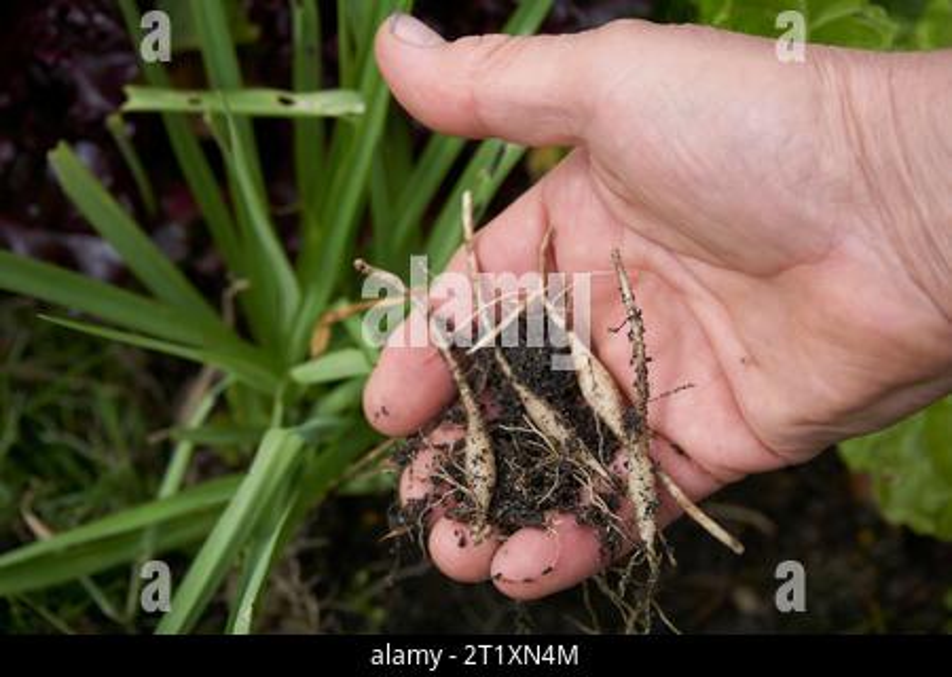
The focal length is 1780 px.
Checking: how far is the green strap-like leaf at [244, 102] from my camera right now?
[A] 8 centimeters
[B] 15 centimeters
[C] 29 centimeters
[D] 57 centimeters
[D] 57 centimeters
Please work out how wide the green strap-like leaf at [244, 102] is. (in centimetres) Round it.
1 centimeter
